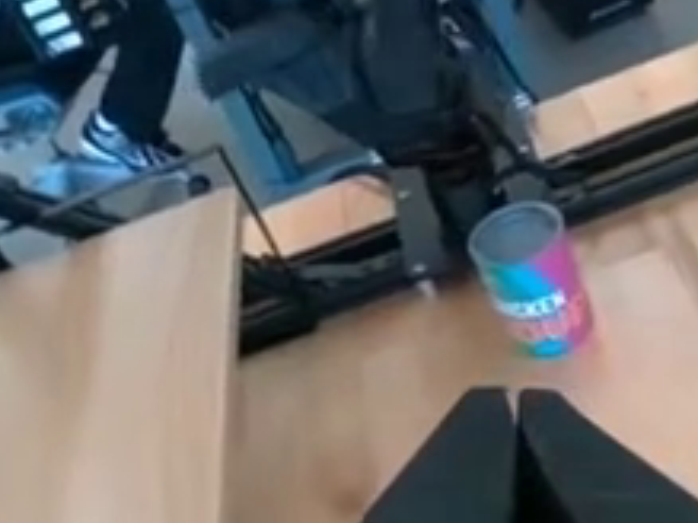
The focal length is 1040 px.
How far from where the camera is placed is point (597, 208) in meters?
0.80

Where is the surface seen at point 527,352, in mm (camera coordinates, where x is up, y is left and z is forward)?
(-63, -125, 718)

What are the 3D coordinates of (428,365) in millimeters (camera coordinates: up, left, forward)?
(-75, -59, 748)

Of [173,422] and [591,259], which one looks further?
[591,259]

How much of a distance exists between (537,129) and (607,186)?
0.451ft

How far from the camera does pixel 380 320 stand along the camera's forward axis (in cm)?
81.0

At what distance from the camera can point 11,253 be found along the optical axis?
0.83 meters

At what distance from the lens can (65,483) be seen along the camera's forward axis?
0.56 meters

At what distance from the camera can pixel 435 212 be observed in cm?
81.0

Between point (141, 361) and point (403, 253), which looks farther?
point (403, 253)

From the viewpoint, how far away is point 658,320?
68.9cm

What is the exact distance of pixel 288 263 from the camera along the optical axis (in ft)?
2.87

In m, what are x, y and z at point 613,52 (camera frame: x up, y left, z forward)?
(0.542, -0.688, 2.641)

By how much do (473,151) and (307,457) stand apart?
0.829 ft

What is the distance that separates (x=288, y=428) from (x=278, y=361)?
7.7 centimetres

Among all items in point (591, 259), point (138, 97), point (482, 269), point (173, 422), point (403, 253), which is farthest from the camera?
point (138, 97)

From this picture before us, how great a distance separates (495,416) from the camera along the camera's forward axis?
0.09m

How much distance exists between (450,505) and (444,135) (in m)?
0.67

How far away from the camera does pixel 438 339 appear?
765 mm

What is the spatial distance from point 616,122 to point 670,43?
5.997ft

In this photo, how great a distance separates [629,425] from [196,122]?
103.80 inches

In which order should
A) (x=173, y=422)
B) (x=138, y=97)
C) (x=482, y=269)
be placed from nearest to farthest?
(x=173, y=422) < (x=482, y=269) < (x=138, y=97)
